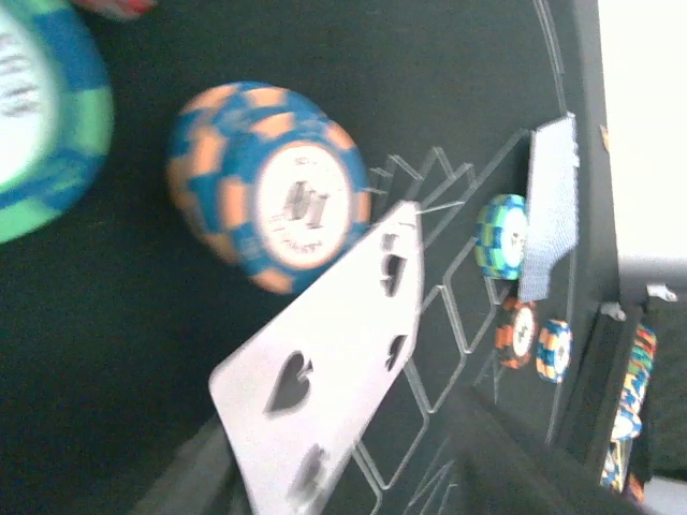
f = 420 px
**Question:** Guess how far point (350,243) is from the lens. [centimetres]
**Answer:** 10.4

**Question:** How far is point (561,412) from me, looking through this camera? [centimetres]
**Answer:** 32.4

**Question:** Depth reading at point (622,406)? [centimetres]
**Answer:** 33.5

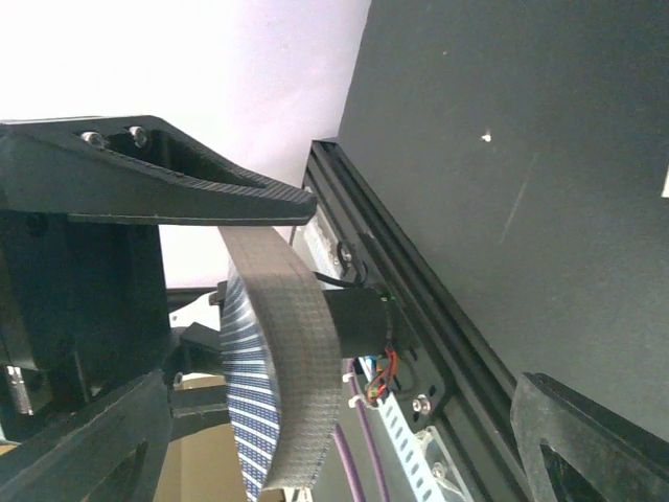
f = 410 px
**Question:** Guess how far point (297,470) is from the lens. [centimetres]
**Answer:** 9.3

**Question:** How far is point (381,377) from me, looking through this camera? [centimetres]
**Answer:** 35.0

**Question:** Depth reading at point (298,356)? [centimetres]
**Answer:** 8.2

